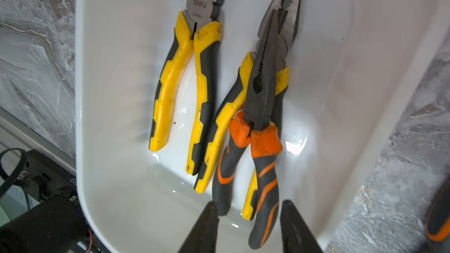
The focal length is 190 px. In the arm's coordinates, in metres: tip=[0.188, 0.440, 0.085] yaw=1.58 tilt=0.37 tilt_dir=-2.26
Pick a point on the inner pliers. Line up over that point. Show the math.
Inner pliers: at (197, 32)
Going straight down, the gripper lands at: (268, 173)
Offset right in the image: about -0.056 m
Offset up in the image: about 0.085 m
Image right, in the arm's axes = (cos(yaw), sin(yaw)) = (cos(1.58), sin(1.58)) = (-0.009, 1.000)
Image up, in the arm's axes = (-sin(yaw), cos(yaw)) = (-1.000, -0.009)
Move = offset right * image right + offset up * image up = -0.056 * (-0.009, 1.000) + 0.085 * (-1.000, -0.009) = (-0.084, -0.057) m
Target = tip + move = (0.188, 0.440) + (-0.084, -0.057) = (0.104, 0.383) m
Distance to move = sqrt((-0.084)^2 + (-0.057)^2) = 0.102 m
Lined up before the move (within 0.02 m)? 0.102 >= 0.02, so no
